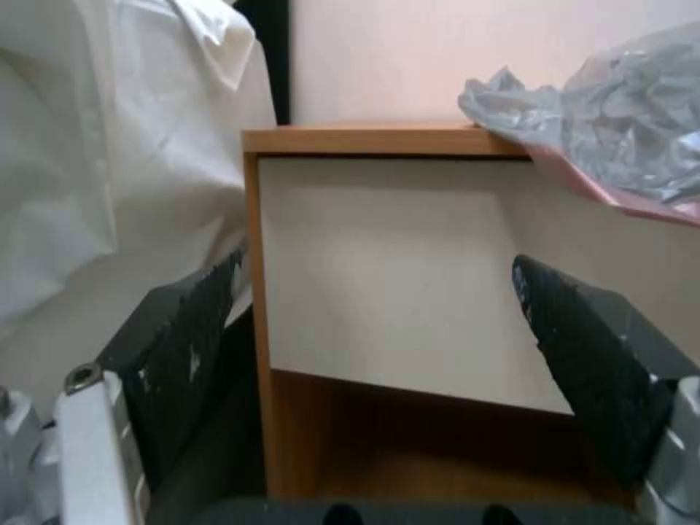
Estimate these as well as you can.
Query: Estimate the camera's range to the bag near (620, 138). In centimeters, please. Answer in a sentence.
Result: The distance from the camera to the bag near (620, 138) is 18 cm.
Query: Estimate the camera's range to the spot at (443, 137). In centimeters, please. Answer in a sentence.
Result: The distance from the camera to the spot at (443, 137) is 22 cm.
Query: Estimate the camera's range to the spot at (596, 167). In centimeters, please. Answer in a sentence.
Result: The distance from the camera to the spot at (596, 167) is 17 cm.
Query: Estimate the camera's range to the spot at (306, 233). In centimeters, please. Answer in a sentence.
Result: The distance from the camera to the spot at (306, 233) is 28 cm.
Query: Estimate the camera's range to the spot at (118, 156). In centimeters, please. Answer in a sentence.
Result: The distance from the camera to the spot at (118, 156) is 24 cm.
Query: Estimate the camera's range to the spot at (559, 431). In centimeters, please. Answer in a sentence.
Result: The distance from the camera to the spot at (559, 431) is 56 cm.
